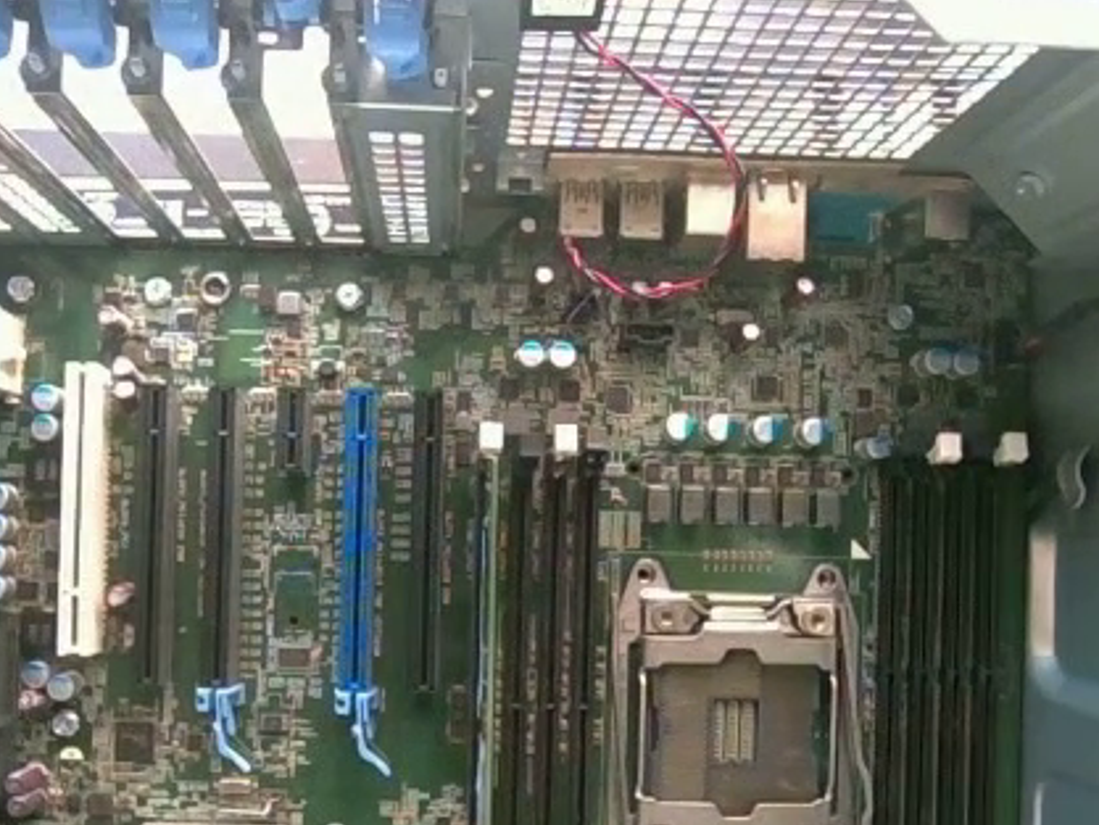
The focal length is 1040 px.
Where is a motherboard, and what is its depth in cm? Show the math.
Pixel: (438, 581)
Endpoints: (25, 643), (1018, 643)
Apparent span = 1018 - 25 = 993 px
Real span ≈ 30.8 cm
Distance from the camera = focal length * real span / apparent span = 1040 * 30.8 / 993 = 32.3 cm
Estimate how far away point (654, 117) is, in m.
0.267
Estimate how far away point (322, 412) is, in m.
0.321
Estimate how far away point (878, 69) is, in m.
0.234
